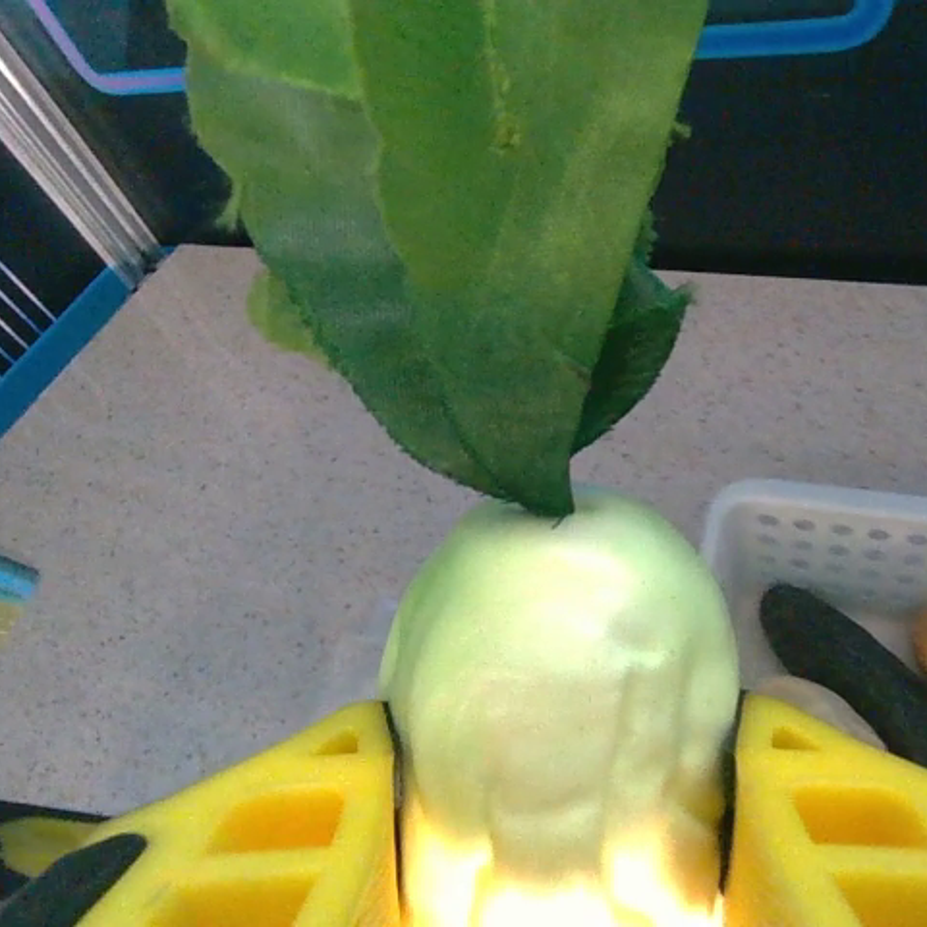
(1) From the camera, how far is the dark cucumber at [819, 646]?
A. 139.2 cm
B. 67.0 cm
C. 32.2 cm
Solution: C.
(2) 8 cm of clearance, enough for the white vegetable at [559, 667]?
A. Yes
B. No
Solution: A.
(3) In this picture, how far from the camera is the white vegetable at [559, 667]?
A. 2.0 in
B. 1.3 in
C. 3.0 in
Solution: C.
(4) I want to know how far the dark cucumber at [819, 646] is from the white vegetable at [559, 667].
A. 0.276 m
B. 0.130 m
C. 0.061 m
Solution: A.
